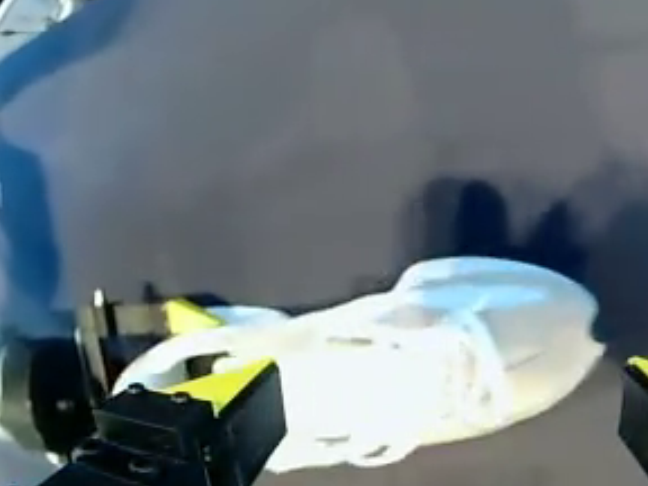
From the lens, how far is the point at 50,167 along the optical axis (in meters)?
0.442

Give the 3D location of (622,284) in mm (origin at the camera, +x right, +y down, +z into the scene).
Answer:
(185, 31, 258)

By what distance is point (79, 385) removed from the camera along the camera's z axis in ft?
0.984

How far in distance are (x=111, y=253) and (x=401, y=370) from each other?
0.301 m

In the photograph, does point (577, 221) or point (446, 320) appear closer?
point (446, 320)

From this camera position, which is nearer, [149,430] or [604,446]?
[149,430]

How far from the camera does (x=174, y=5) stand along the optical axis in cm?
38.2

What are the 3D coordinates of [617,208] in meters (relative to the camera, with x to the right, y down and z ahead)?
(0.183, -0.019, 0.258)

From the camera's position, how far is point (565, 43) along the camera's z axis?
266mm

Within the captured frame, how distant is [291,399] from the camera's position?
0.232m

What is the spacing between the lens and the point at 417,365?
21.5 centimetres

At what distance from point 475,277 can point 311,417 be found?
0.115m

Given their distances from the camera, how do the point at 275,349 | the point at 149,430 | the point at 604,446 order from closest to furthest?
1. the point at 149,430
2. the point at 275,349
3. the point at 604,446

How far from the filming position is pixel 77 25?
0.434m

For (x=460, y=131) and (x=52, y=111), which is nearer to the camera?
(x=460, y=131)

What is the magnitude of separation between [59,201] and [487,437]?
0.437 meters

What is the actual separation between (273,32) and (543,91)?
207mm

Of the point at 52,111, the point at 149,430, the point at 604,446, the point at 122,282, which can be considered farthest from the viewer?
the point at 52,111

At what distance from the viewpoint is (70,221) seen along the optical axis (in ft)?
1.401

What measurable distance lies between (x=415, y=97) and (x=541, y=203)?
11.0 cm

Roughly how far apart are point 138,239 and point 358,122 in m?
0.215

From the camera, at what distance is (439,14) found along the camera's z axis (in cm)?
29.7

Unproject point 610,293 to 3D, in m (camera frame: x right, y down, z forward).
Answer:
(0.178, 0.037, 0.261)
